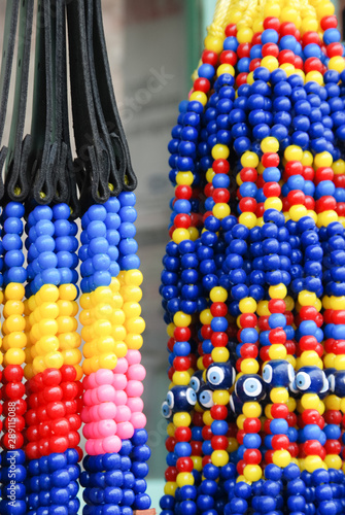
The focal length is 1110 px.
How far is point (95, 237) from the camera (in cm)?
40.1
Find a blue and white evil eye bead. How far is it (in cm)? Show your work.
Location: (278, 373)
Opposite edges: (263, 373), (294, 374)
Size in the image = sqrt((294 - 263)^2 + (374 - 373)^2) = 31 px
True size: about 1.1 cm
Distance from the camera = focal length * true size / size in the image = 1110 * 1.1 / 31 = 39.4 cm
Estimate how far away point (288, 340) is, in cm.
42.8
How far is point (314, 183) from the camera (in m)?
0.445
